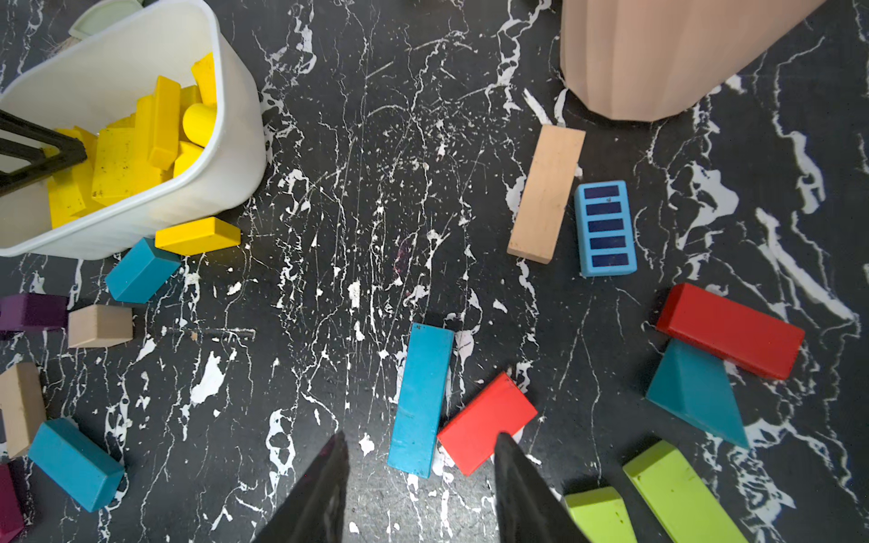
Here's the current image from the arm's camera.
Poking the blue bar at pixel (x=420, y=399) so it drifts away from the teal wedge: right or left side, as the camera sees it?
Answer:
right
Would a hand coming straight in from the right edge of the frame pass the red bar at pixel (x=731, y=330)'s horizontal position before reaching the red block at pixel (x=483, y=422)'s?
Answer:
yes
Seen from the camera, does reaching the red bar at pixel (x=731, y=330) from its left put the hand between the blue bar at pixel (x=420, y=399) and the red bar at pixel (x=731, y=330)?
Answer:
yes
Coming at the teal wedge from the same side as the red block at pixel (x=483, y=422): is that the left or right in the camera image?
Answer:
left
